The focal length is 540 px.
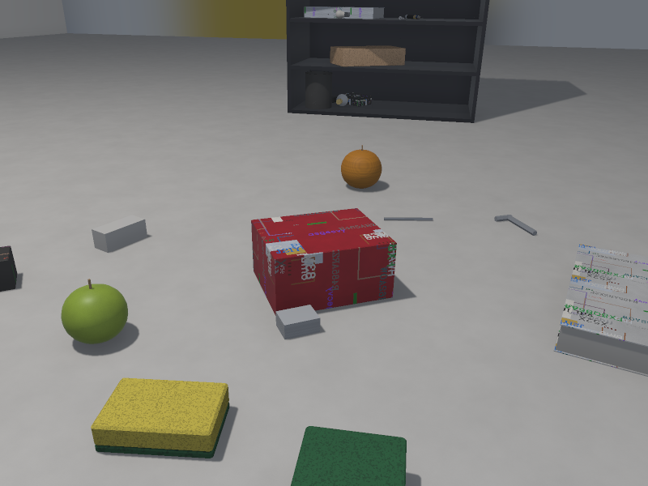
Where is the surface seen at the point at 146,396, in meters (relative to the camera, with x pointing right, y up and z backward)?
(-0.143, -0.123, -0.433)

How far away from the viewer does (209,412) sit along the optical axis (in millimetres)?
417

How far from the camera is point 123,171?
3.557ft

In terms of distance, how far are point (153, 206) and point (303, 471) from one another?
2.127 feet

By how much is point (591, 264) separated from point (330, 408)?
0.387 meters

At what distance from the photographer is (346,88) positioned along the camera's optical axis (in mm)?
1850

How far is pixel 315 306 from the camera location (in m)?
0.602

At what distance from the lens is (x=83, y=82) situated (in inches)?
87.55

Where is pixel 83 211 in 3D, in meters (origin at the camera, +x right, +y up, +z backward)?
(-0.393, 0.052, -0.879)

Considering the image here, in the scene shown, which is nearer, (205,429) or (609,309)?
(205,429)

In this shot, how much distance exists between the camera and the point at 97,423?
1.329 feet

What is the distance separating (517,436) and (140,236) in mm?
567

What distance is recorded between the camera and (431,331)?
570 mm

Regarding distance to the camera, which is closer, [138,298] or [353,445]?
[353,445]

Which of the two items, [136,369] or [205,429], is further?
[136,369]

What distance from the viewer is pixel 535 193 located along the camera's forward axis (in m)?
0.988

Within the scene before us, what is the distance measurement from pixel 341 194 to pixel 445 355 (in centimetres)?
48.8
